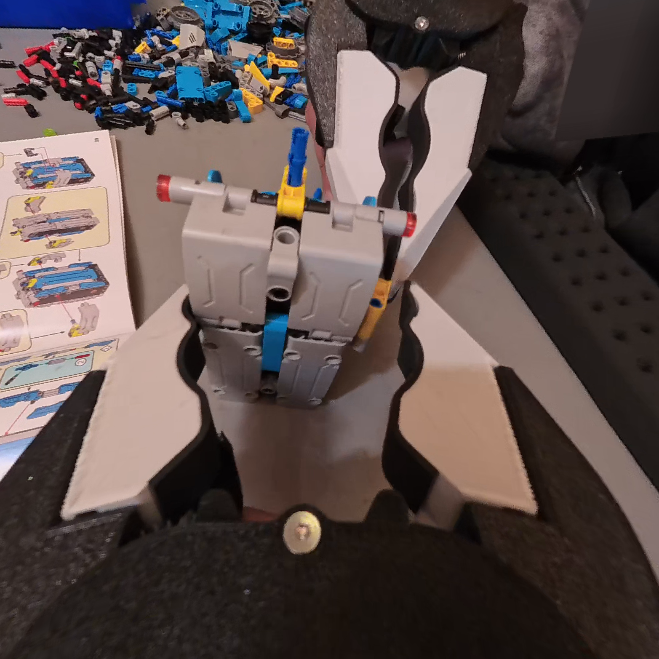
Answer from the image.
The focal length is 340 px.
- Camera distance of point [66, 365] in centimetres?
= 15.7
- Can you tell how far the instruction booklet at [12, 258] is from the camera in centimetres?
= 18.0
- Compare point [369, 311] with point [231, 380]: which one is closer to the camera?
= point [369, 311]
